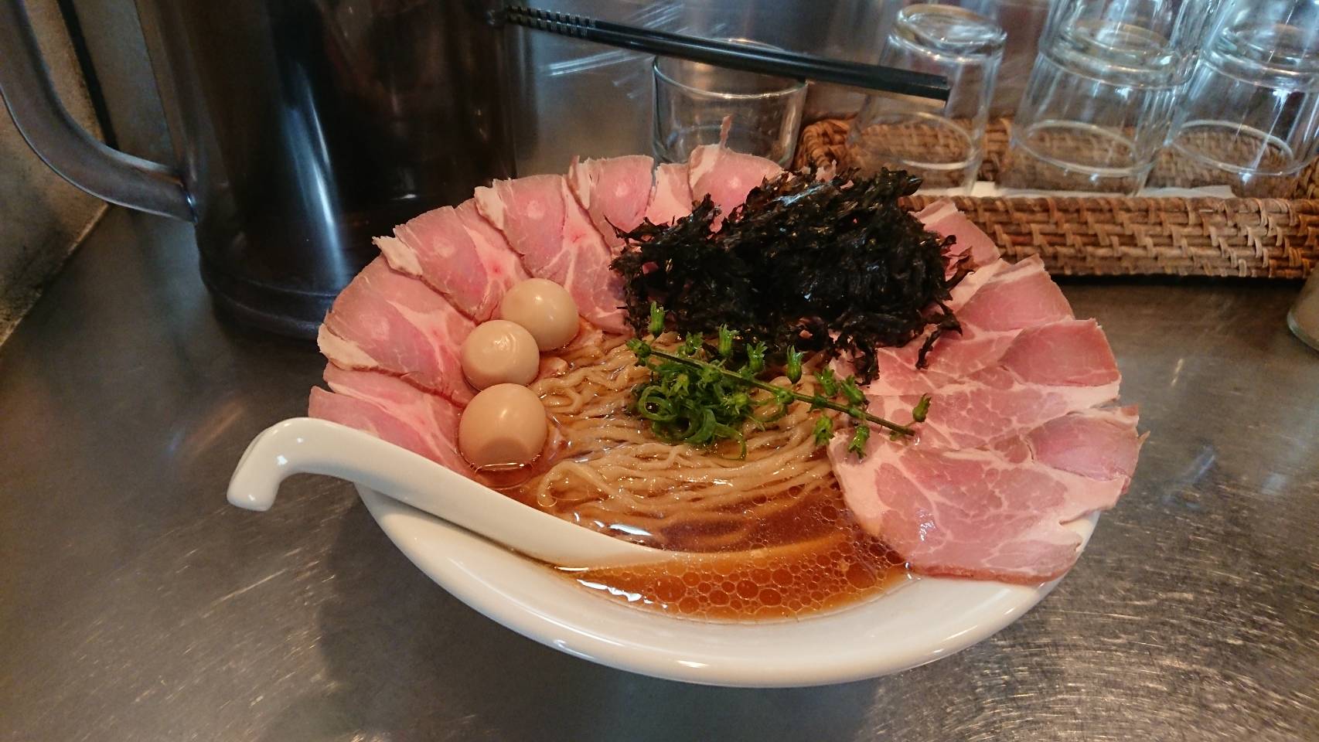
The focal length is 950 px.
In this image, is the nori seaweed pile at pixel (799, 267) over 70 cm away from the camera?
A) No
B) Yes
A

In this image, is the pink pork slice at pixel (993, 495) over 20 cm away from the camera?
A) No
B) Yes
B

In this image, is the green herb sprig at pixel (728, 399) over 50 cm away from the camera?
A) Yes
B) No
B

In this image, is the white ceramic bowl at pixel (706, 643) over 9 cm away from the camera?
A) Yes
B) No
A

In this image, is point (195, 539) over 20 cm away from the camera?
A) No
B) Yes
B

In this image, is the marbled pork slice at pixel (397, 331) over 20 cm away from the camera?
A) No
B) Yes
B

